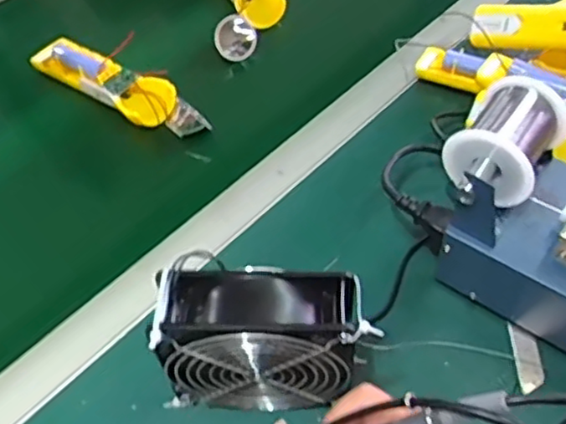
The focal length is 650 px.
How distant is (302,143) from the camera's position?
0.60m

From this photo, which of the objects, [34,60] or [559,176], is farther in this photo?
[34,60]

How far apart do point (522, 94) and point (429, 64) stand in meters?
0.19

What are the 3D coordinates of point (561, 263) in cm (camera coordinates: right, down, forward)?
(19.1, 3.6, 43.1)

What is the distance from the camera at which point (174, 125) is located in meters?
0.61

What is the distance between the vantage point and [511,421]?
282 mm

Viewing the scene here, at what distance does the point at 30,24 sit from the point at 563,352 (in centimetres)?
82.2

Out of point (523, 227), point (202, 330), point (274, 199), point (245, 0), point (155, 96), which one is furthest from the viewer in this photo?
point (245, 0)

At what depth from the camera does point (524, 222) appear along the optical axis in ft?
1.48

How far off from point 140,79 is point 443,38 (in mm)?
320

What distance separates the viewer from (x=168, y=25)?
965 mm

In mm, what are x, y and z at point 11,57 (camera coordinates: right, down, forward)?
(-387, -221, 961)

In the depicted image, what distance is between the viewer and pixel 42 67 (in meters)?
0.69

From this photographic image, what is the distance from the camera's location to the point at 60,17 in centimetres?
94.1

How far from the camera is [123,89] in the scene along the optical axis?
2.101ft

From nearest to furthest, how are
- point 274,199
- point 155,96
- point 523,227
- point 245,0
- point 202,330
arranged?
point 202,330, point 523,227, point 274,199, point 155,96, point 245,0

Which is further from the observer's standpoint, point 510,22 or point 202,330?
point 510,22

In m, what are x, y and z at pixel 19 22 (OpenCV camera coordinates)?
(-0.365, -0.263, 0.935)

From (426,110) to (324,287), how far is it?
0.975 ft

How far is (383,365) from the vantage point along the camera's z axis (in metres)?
0.47

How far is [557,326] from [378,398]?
176mm

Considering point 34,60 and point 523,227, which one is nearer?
point 523,227

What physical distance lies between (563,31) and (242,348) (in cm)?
41.6
